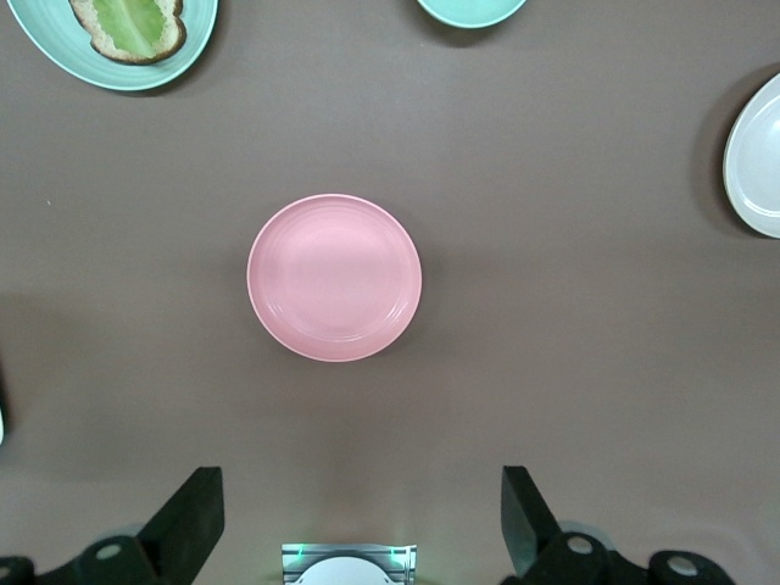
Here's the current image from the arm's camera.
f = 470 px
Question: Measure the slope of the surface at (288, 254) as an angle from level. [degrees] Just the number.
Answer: 6

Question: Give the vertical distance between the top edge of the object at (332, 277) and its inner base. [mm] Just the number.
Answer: 20

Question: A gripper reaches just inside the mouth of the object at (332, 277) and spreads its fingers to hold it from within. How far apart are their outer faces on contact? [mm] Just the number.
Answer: 188

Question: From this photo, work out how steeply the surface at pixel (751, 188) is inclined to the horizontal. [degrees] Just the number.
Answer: 2

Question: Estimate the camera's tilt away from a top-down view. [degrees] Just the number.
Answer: 16

